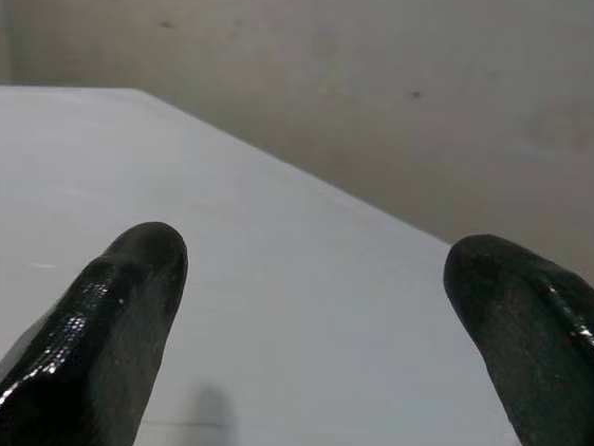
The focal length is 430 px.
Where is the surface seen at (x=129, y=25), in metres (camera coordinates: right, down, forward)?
(-0.372, -0.439, 0.919)

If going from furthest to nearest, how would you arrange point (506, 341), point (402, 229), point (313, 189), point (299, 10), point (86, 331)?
point (299, 10)
point (313, 189)
point (402, 229)
point (506, 341)
point (86, 331)

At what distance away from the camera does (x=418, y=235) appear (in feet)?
1.46

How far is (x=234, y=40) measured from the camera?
0.78m

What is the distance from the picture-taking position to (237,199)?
0.45 meters

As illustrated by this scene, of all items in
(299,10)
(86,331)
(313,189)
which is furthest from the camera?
(299,10)

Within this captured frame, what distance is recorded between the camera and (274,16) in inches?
29.37

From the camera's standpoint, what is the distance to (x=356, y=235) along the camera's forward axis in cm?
42.2

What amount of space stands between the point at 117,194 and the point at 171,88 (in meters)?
0.55

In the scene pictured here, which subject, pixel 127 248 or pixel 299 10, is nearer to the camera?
pixel 127 248

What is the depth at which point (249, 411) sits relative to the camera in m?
0.21

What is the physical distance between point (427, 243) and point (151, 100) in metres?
0.57

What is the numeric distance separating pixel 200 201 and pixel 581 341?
393mm

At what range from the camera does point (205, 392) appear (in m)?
0.22

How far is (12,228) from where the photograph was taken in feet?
1.01

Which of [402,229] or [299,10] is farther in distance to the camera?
[299,10]

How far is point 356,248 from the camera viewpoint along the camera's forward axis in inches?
15.73

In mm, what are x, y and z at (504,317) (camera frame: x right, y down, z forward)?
(39, 18, 81)

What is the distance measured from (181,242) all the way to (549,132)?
47.4 cm

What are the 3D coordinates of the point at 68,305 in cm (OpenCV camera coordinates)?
(-3.5, 1.3, 6.4)

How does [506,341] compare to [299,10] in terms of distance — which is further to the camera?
[299,10]

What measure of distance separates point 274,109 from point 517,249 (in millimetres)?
730

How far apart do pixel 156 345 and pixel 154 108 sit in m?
0.74
